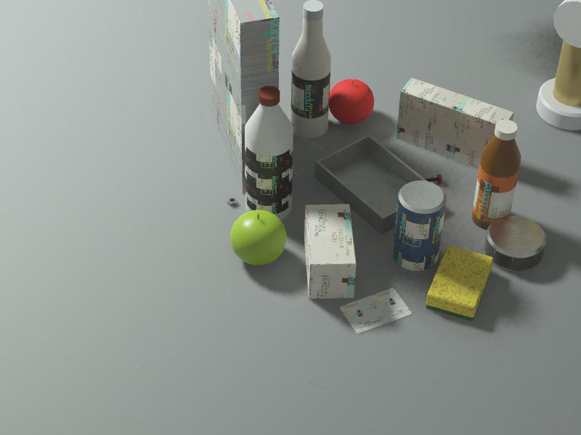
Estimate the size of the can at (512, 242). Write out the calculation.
Physical size ≈ 8.3 cm
Edge pixels: (485, 237), (544, 248)
Apparent size = sqrt((544 - 485)^2 + (248 - 237)^2) = 60 px
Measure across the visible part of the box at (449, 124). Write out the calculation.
Physical size ≈ 10.3 cm
Edge pixels: (440, 154), (460, 94)
Apparent size = sqrt((460 - 440)^2 + (154 - 94)^2) = 63 px
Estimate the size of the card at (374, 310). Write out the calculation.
Physical size ≈ 8.5 cm
Edge pixels: (348, 320), (403, 300)
Apparent size = sqrt((403 - 348)^2 + (320 - 300)^2) = 59 px
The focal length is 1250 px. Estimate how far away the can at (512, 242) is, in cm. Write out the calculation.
Distance from the camera = focal length * physical size / apparent size = 1250 * 8.3 / 60 = 172.9 cm
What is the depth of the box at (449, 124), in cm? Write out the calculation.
Distance from the camera = focal length * physical size / apparent size = 1250 * 10.3 / 63 = 204.4 cm
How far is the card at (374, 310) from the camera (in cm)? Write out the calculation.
Distance from the camera = focal length * physical size / apparent size = 1250 * 8.5 / 59 = 180.1 cm
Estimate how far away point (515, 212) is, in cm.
187.0
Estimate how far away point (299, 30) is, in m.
2.194
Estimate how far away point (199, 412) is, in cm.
159.3
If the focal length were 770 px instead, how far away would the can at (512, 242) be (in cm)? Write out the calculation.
Distance from the camera = focal length * physical size / apparent size = 770 * 8.3 / 60 = 106.5 cm
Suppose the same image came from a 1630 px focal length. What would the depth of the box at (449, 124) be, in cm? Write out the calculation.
Distance from the camera = focal length * physical size / apparent size = 1630 * 10.3 / 63 = 266.5 cm
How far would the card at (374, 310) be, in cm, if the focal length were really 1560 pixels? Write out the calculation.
Distance from the camera = focal length * physical size / apparent size = 1560 * 8.5 / 59 = 224.7 cm
